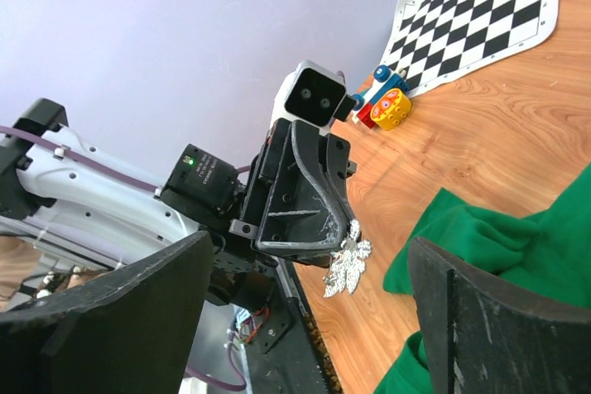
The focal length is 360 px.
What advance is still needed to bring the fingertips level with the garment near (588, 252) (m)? 0.061 meters.
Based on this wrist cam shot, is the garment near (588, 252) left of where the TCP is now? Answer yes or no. No
